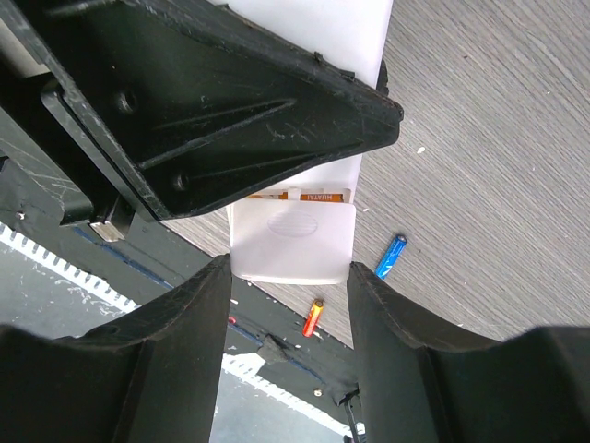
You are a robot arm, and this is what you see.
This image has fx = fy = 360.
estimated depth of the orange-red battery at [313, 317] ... 34.2 centimetres.
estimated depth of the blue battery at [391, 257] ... 29.7 centimetres.
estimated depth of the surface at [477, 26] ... 21.3 centimetres.
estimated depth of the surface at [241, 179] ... 10.6 centimetres.
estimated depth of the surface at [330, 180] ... 13.9 centimetres.
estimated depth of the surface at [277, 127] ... 9.8 centimetres.
